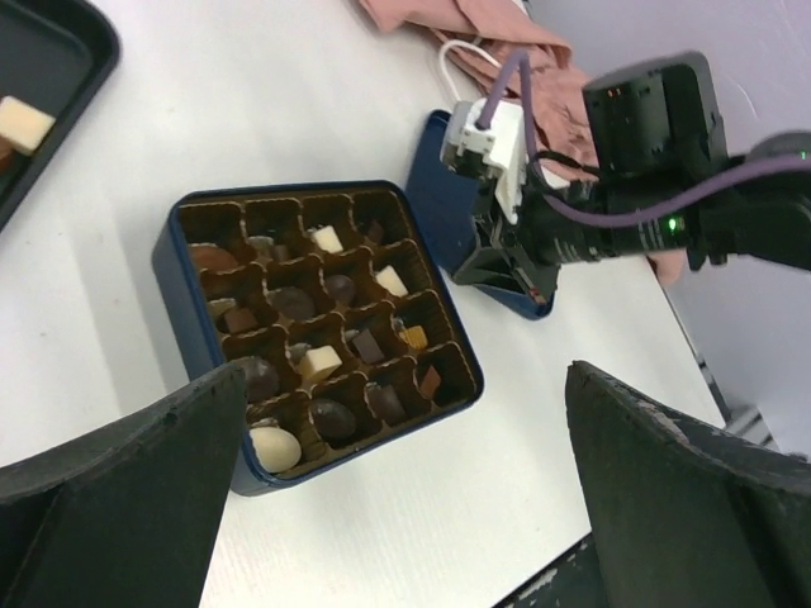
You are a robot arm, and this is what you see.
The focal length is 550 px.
- From the viewpoint of someone looking back toward the camera, is the brown gridded liner right of the white square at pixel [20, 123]?
- no
- With pixel columns counted from the left edge, is the brown gridded liner's column minus the centre column negative or positive?
- negative
- Does the right side of the frame lie nearer to the white square than the left side does?
- no
